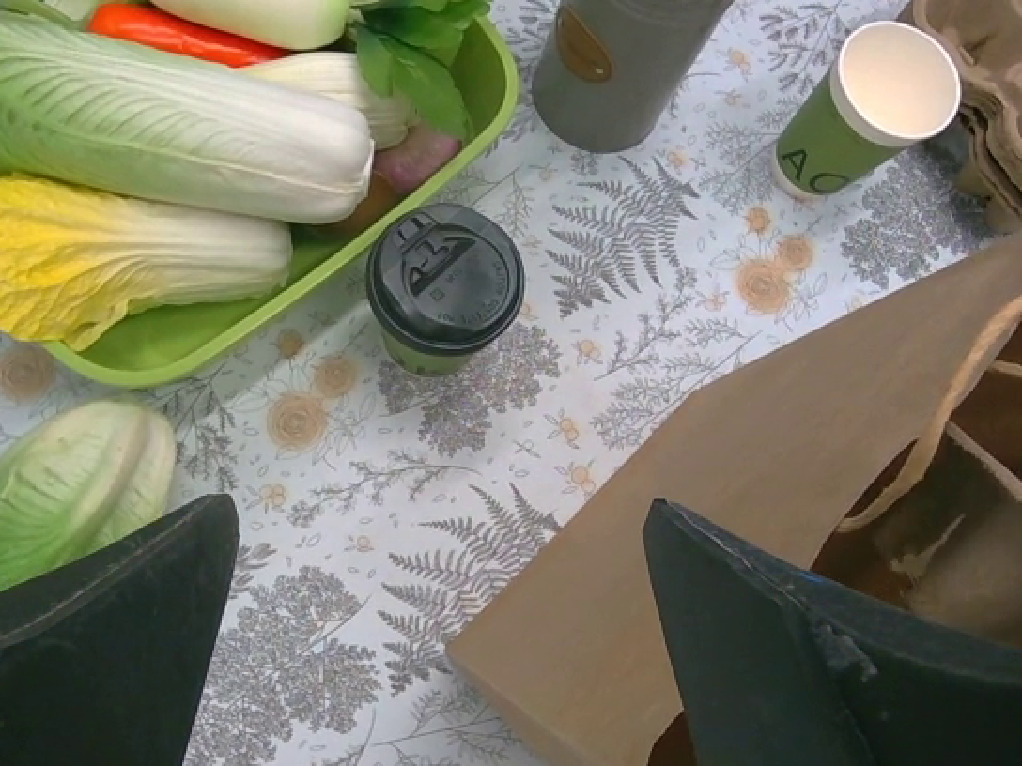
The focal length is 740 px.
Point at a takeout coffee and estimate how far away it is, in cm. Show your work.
Location: (444, 280)
Edges: (383, 330), (506, 234)
Apparent span = √((506 - 383)² + (330 - 234)²) = 156 px
True span ≈ 8.9 cm
Depth = focal length · true span / apparent span = 740 · 8.9 / 156 = 42.2 cm
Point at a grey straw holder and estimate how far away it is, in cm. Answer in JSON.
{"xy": [620, 44], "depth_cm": 46.6}
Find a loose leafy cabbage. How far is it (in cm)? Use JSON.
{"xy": [38, 505], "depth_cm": 38.3}
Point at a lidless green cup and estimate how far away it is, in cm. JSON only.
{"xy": [867, 106], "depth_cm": 48.2}
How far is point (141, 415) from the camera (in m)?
0.433
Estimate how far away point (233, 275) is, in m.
0.449
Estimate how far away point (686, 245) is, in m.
0.565
